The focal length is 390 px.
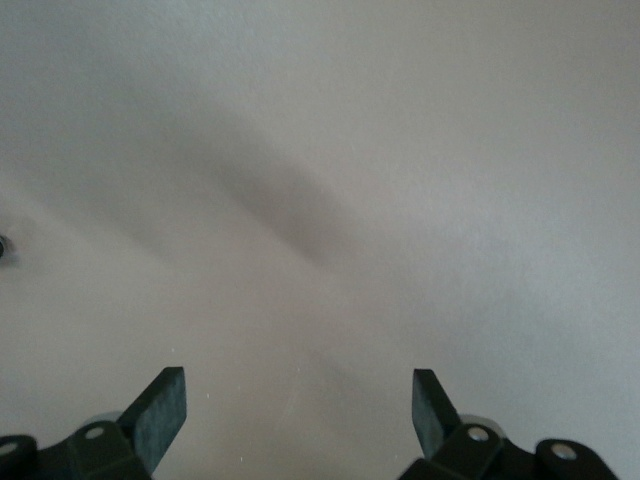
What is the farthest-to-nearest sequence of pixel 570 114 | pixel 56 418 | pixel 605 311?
pixel 56 418 > pixel 605 311 > pixel 570 114

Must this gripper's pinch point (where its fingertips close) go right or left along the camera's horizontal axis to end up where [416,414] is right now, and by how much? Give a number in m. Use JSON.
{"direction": "right", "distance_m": 0.045}

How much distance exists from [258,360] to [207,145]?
0.145 m

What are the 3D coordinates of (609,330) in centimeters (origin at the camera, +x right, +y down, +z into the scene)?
(19.0, 5.7, 25.4)

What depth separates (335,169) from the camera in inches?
9.08

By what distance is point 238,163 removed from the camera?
0.758 feet

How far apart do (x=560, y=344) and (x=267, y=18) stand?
0.273 meters

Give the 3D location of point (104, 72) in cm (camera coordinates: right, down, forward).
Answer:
(-12.5, -9.8, 21.9)

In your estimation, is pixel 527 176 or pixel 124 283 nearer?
pixel 527 176

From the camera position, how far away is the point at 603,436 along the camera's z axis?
0.276m

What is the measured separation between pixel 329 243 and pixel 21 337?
0.732 feet

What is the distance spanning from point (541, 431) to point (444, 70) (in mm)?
256

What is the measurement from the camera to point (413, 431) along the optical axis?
0.915 ft

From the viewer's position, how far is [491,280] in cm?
24.7

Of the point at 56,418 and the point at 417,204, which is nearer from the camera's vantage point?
the point at 417,204

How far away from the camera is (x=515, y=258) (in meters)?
0.243

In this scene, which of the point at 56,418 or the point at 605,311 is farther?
the point at 56,418

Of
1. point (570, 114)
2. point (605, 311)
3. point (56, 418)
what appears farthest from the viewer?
point (56, 418)

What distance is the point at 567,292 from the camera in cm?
24.8

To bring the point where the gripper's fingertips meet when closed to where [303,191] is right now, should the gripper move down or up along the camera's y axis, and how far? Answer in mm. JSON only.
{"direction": "up", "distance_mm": 94}

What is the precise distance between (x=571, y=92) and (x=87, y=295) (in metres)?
0.322

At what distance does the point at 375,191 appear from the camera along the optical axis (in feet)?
0.766

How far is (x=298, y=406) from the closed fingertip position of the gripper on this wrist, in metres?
0.123

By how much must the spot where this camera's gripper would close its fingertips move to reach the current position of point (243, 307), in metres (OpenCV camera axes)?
(-0.042, -0.021, 0.091)

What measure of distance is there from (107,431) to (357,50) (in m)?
0.207

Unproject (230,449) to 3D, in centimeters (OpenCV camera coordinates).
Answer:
(-6.9, 15.3, 28.6)

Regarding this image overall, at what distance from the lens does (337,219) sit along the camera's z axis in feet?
0.783
